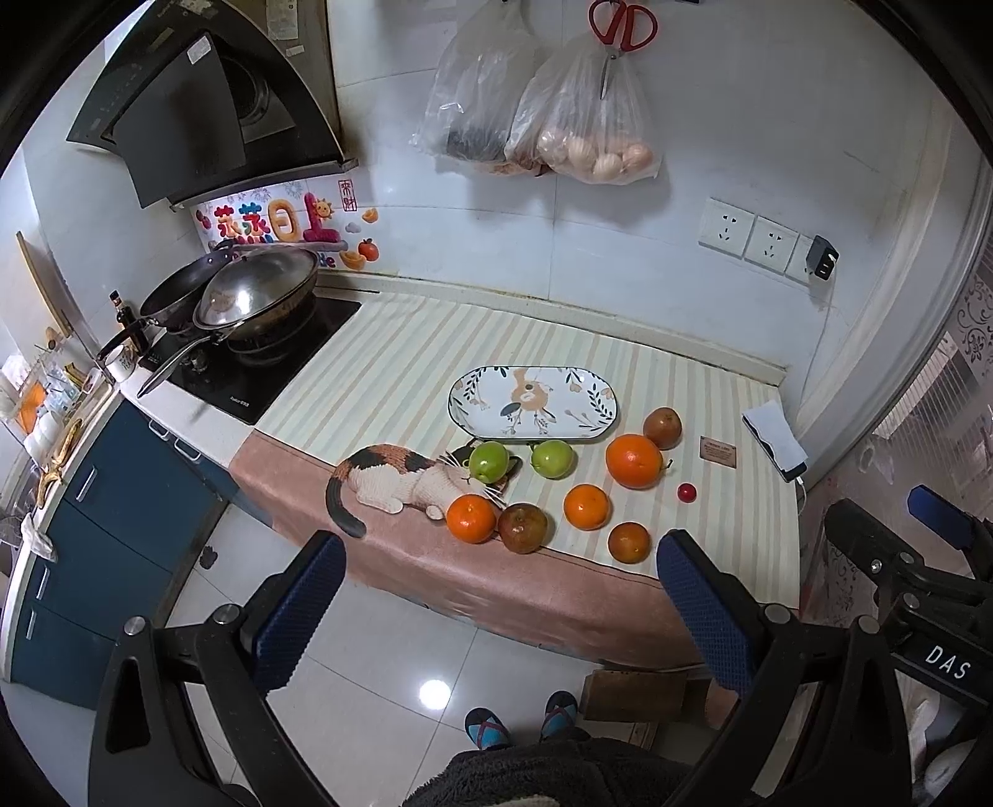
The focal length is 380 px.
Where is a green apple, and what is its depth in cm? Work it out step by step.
Location: (488, 460)
Edges: (489, 441), (489, 483)
Apparent span = 483 − 441 = 42 px
Physical span ≈ 5.9 cm
Distance from the camera = focal length × physical span / apparent span = 380 × 5.9 / 42 = 53.4 cm
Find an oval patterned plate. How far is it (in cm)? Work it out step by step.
Location: (494, 401)
Edges: (448, 403), (616, 403)
Apparent span = 616 − 448 = 168 px
Physical span ≈ 27.9 cm
Distance from the camera = focal length × physical span / apparent span = 380 × 27.9 / 168 = 63.1 cm
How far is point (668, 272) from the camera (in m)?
0.618
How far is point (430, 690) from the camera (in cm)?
94.8
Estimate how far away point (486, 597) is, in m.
0.468
